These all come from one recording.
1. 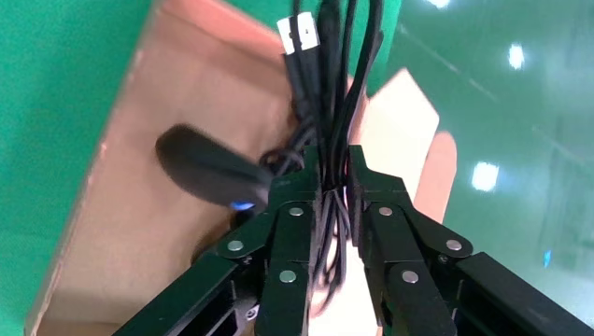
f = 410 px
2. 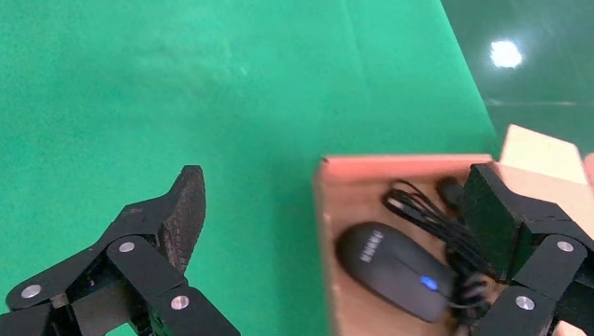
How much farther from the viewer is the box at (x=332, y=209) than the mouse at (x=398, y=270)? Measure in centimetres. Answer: 5.6
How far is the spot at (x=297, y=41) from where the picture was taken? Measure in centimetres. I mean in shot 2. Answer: 50.8
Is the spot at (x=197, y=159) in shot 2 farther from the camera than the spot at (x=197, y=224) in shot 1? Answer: yes
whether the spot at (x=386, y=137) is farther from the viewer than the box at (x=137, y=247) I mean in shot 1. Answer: yes
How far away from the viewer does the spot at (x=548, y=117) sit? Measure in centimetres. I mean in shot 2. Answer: 53.3
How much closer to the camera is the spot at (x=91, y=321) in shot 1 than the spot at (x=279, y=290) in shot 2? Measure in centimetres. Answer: 7.5
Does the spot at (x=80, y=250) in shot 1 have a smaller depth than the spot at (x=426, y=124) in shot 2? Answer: yes
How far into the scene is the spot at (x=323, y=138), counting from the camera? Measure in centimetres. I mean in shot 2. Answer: 44.9
